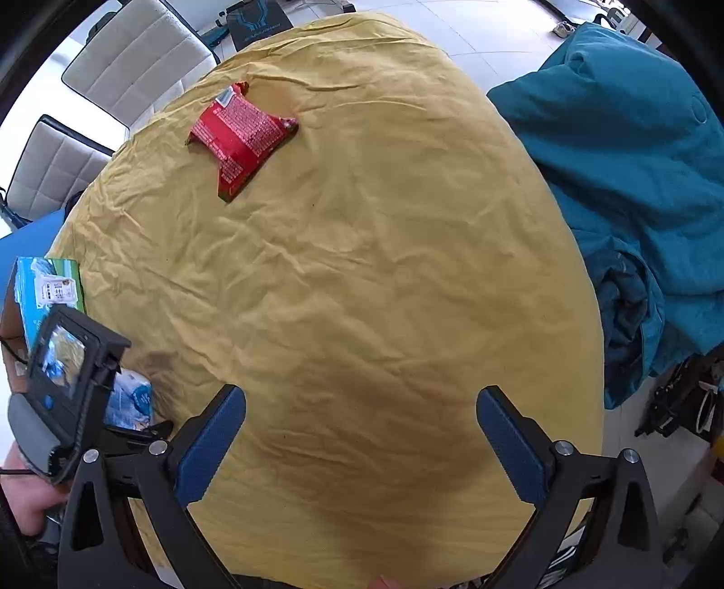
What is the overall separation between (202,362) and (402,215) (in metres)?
0.192

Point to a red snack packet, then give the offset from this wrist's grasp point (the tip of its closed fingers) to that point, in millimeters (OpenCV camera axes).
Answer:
(240, 136), offset (-89, -163, 36)

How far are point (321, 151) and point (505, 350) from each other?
185 mm

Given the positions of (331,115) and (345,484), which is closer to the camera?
(331,115)

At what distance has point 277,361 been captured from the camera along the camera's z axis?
0.626 feet

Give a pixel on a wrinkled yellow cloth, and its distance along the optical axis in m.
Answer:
(362, 272), 0.177 m

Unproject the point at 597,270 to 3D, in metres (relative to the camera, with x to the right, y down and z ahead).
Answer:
(0.274, -0.043, 0.231)

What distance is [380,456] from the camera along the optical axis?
186 millimetres

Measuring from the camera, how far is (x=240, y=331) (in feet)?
0.641

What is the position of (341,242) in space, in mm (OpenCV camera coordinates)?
(-11, -43, 178)

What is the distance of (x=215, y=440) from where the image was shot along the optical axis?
79mm

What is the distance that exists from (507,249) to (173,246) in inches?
10.50

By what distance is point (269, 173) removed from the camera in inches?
7.27

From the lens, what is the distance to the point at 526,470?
62 mm

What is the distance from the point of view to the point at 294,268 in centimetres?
18.6

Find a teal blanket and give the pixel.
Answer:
[634, 159]

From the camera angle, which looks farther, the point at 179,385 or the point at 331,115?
the point at 179,385

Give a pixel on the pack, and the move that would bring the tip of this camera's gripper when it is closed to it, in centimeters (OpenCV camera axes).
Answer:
(131,401), offset (-23.7, 6.1, 7.8)

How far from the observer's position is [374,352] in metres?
0.179

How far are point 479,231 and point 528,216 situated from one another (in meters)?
0.039
